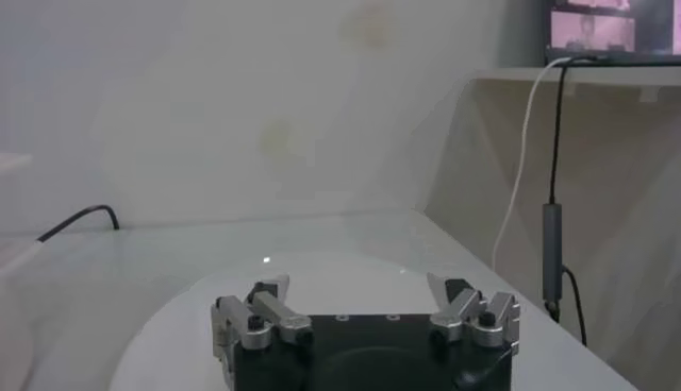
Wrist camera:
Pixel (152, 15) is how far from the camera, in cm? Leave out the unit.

48.9

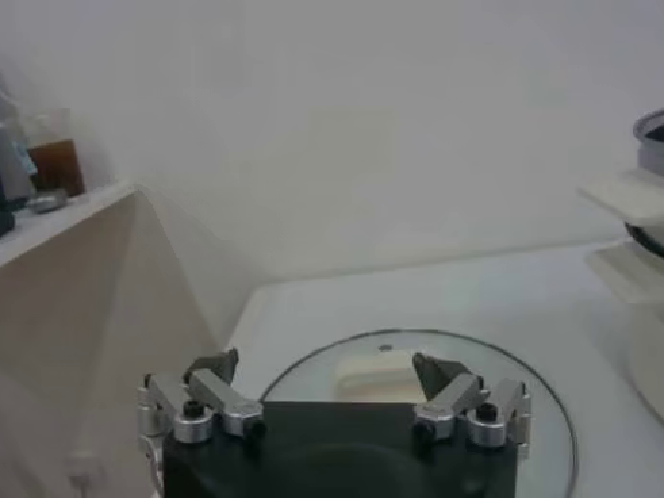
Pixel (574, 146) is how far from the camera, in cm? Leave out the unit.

62.8

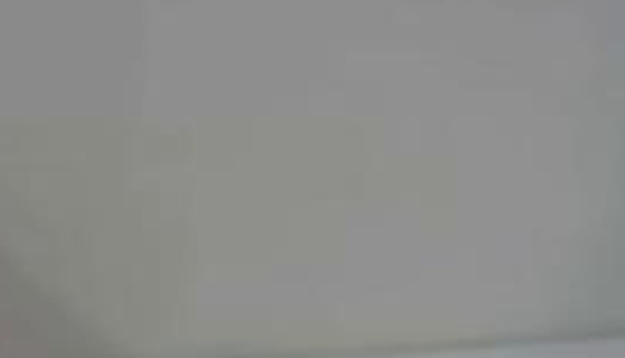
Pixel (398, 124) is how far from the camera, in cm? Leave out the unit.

65.6

